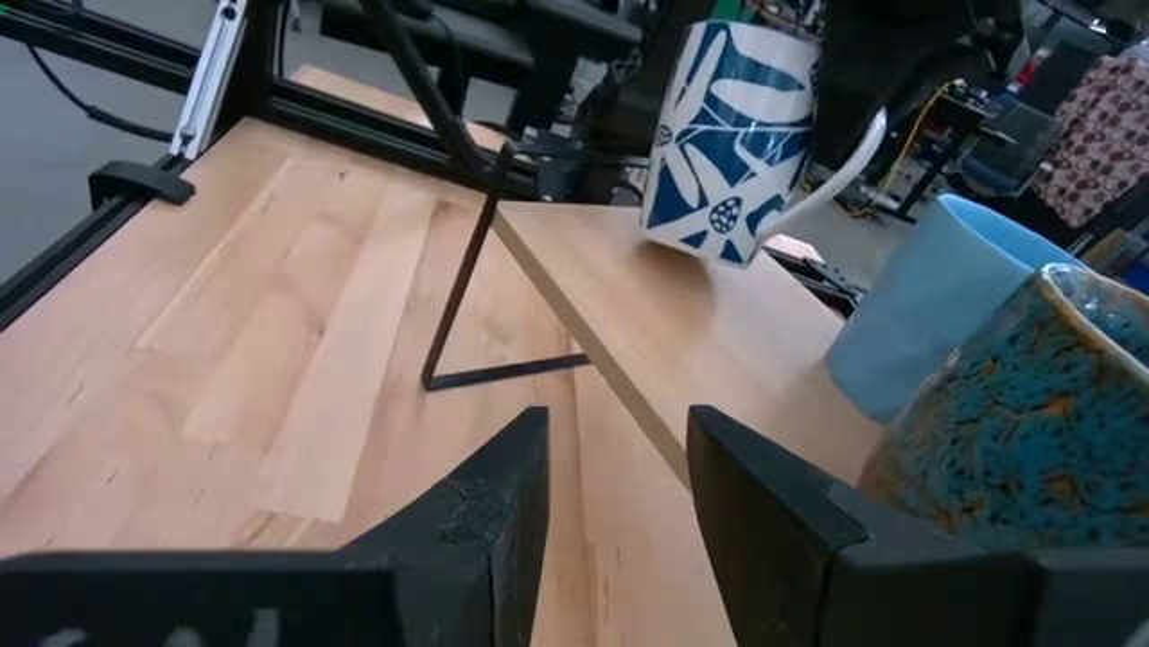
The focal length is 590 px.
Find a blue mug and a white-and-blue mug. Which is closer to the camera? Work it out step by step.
Blue mug: at (972, 254), depth ~ 24.2 cm
White-and-blue mug: at (731, 137), depth ~ 28.1 cm
Comparison: 24.2 < 28.1
Answer: blue mug
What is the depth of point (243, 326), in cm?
37.2
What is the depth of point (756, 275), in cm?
36.8
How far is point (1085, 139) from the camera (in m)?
4.404
